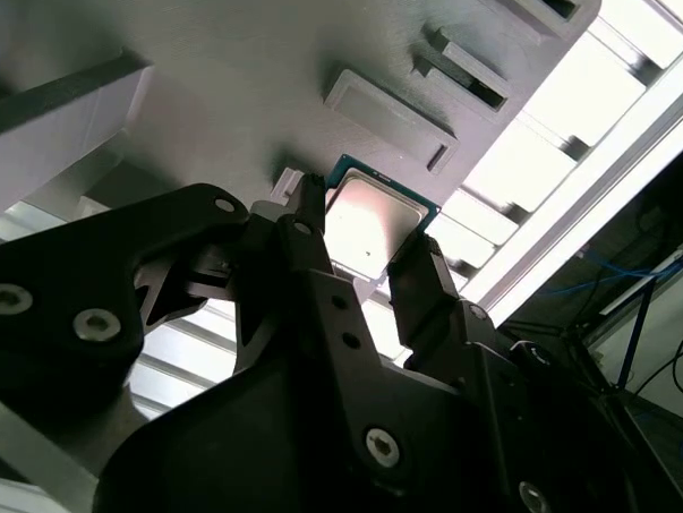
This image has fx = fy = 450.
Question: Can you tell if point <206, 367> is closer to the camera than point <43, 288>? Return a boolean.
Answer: False

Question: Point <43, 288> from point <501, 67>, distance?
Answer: About 18.1 cm.

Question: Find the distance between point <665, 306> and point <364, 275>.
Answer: About 130.2 cm.

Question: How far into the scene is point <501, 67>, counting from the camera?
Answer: About 18.3 cm.

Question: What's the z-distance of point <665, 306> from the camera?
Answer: About 116.0 cm.

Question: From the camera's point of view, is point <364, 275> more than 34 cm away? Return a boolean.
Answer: False

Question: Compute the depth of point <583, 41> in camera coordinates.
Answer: About 18.5 cm.

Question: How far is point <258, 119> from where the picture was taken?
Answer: About 19.5 cm.

